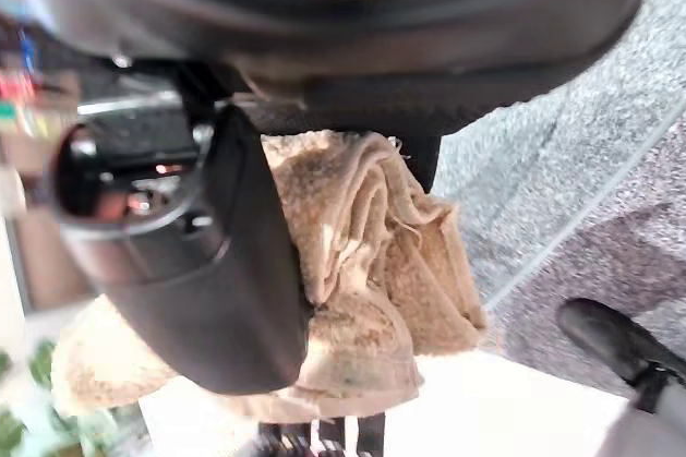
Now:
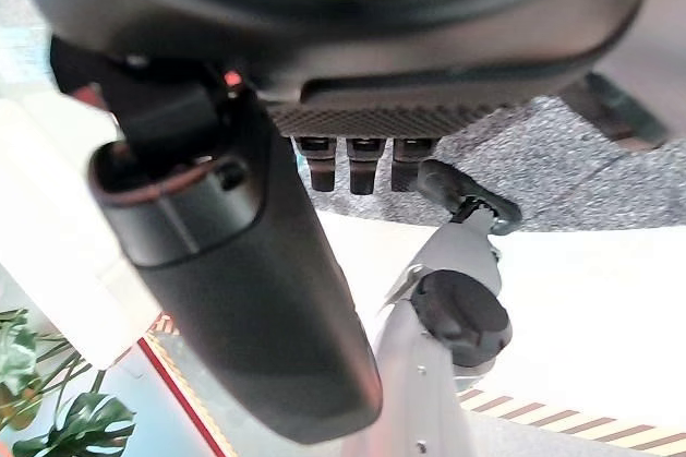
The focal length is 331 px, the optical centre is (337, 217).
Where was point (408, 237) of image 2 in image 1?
[547, 391]
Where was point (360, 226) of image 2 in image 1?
[479, 360]
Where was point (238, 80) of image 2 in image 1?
moved
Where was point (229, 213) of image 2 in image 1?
moved
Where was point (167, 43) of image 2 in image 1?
on the gripper
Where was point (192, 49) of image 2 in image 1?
on the gripper
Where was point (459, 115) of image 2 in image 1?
on the gripper
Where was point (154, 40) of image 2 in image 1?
on the gripper
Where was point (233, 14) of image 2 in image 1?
on the gripper
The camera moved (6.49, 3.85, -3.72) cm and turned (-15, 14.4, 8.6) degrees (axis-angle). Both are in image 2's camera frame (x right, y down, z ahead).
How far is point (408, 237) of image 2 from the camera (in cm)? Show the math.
Same point in image 1: (547, 391)
Lens distortion: small
Corrected for the turn = (547, 391) rotated by (15, -14.4, -8.6) degrees = (446, 258)
Shift in x = 446 - 408 = 38 px
Pixels from centre = 446 - 337 = 109 px
Depth = (focal length * move right - pixels from centre * move ahead) / shift = (331 * 6.49 - 109 * (-3.72)) / 38 = (2148.19 - (-405.48)) / 38 = 2553.67 / 38 = 67.2 cm
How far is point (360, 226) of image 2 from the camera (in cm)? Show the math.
Same point in image 1: (479, 360)
Lens distortion: small
Corrected for the turn = (479, 360) rotated by (15, -14.4, -8.6) degrees = (393, 246)
Shift in x = 393 - 360 = 33 px
Pixels from centre = 393 - 337 = 56 px
Depth = (focal length * move right - pixels from centre * move ahead) / shift = (331 * 6.49 - 56 * (-3.72)) / 33 = (2148.19 - (-208.32)) / 33 = 2356.51 / 33 = 71.4 cm
